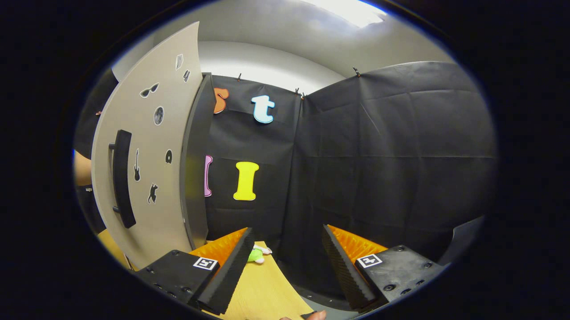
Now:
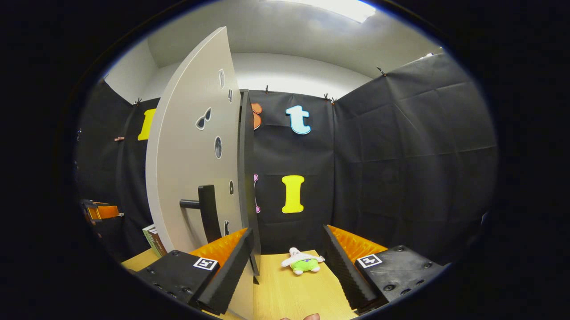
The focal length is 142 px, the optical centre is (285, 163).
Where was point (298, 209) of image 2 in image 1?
[250, 197]
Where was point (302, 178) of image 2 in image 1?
[256, 166]
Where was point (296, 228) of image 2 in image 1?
[247, 217]
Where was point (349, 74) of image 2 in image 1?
[325, 72]
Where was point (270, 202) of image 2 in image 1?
[222, 187]
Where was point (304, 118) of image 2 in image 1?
[269, 108]
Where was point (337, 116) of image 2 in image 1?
[303, 110]
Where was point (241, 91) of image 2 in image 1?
[203, 74]
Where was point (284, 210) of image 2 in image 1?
[235, 196]
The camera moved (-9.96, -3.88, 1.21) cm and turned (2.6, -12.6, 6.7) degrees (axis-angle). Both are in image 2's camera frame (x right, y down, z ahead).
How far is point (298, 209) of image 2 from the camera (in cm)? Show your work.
Same point in image 1: (250, 197)
Lens distortion: too large to triangulate
Depth by eye ≈ 103.8 cm
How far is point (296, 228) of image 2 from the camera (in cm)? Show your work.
Same point in image 1: (247, 217)
Lens distortion: too large to triangulate
Depth by eye ≈ 102.5 cm
